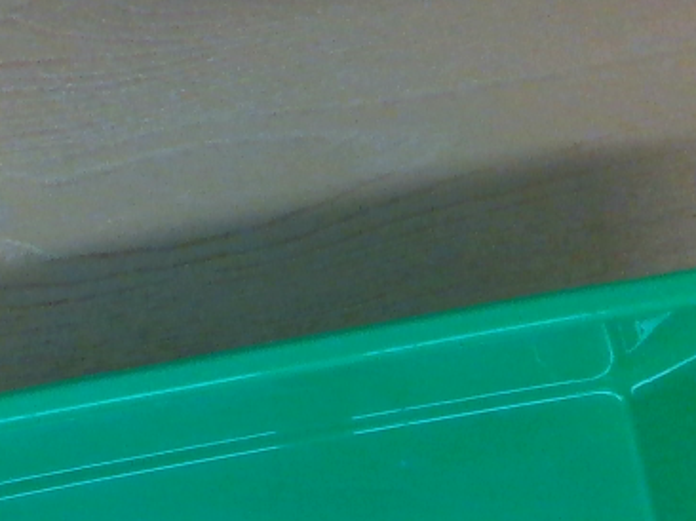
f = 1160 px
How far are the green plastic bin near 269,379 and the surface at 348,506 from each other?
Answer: ~13.7 centimetres
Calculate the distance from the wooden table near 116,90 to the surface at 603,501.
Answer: ~28.2 centimetres
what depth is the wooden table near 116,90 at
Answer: ~53.3 centimetres
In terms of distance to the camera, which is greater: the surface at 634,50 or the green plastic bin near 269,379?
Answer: the surface at 634,50
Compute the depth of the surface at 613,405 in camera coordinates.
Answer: ~50.4 centimetres
